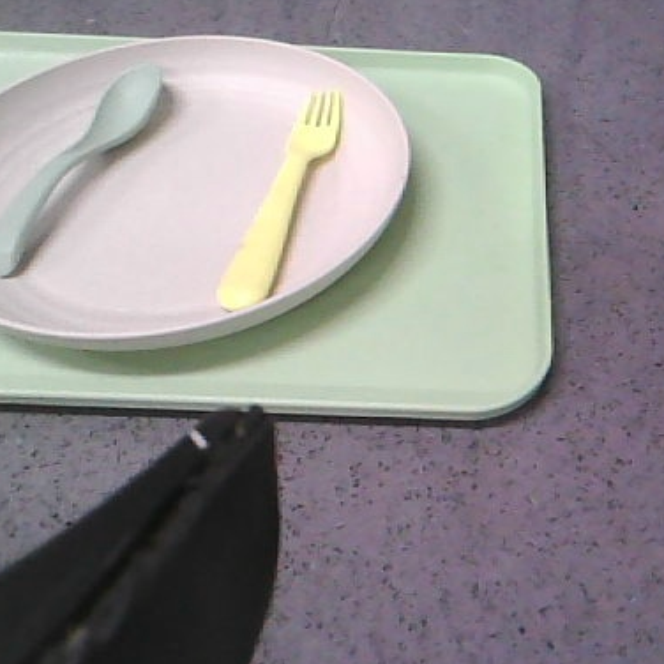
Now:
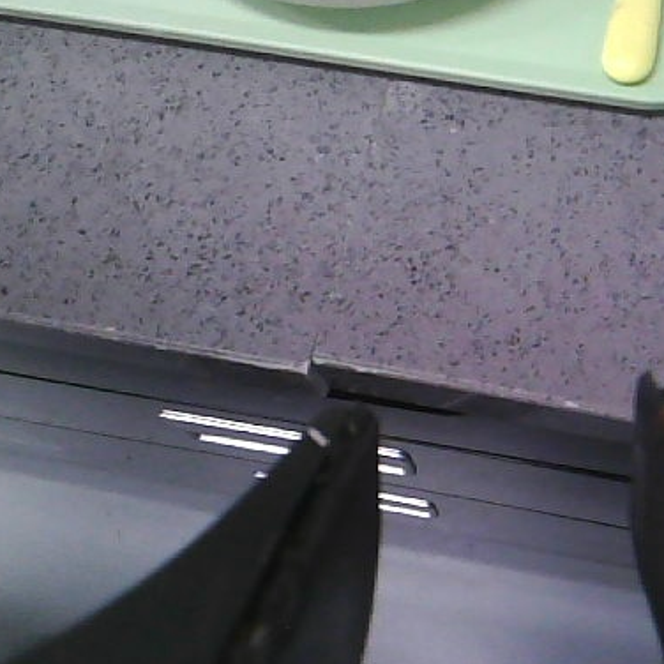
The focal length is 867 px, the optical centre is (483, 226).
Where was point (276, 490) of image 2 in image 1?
on the gripper
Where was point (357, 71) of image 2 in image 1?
[163, 414]
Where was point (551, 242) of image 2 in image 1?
[383, 582]
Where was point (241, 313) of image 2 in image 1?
out of view
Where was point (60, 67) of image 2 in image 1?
out of view
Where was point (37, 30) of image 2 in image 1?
out of view
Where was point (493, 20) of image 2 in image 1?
[312, 348]
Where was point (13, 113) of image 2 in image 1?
out of view
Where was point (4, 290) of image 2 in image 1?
out of view
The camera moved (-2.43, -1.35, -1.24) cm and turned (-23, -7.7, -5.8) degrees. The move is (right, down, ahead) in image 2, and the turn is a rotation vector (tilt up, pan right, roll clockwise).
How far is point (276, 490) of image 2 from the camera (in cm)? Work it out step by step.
Match in image 1: it moves with the camera, so can't triangulate
Depth by eye ≈ 8.9 cm
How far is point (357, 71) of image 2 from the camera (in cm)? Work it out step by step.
Match in image 1: (163, 414)
Lens distortion: small
With the camera's turn undone = (163, 414) rotated by (23, 7.7, 5.8) degrees = (292, 34)
Disparity in x = 292 − 357 = -65 px
Pixels from centre = 292 − 483 = -191 px
Depth = (focal length × move right − pixels from centre × move ahead) / disparity = (867 × (-2.43) − (-191) × (-1.24)) / (-65) = (-2106.81 − 236.84) / (-65) = -2343.65 / (-65) = 36.1 cm
